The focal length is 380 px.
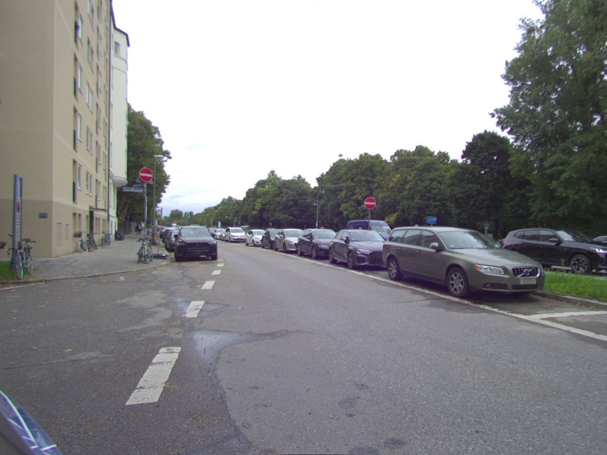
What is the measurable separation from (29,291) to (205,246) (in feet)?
31.5

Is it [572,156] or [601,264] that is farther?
[572,156]

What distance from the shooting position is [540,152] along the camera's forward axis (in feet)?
126

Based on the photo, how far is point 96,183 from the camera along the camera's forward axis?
2970 centimetres

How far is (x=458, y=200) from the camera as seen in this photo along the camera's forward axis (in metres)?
49.9

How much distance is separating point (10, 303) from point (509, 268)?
902 centimetres

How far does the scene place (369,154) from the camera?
79.2 meters

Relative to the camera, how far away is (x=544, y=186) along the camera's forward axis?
136 ft

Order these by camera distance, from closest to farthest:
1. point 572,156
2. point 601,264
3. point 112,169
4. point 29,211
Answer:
1. point 601,264
2. point 29,211
3. point 572,156
4. point 112,169

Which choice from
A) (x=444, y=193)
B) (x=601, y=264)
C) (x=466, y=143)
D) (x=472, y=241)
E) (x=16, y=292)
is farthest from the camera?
(x=444, y=193)

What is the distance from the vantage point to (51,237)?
1665cm

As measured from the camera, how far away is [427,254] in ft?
29.1

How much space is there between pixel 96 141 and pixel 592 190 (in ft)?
158

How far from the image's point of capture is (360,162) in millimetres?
78637

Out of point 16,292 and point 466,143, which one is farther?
point 466,143

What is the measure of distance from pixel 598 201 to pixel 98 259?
43924mm

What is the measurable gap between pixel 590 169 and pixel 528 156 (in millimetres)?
6199

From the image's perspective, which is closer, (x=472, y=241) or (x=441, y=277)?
(x=441, y=277)

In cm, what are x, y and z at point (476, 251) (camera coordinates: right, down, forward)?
(352, 48, 754)

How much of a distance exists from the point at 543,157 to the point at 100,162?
4319 centimetres

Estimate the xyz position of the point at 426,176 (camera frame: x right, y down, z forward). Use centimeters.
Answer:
(1990, -795, 6024)

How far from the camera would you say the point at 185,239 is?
17342 mm

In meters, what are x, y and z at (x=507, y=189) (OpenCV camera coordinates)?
(29.77, -5.46, 54.01)
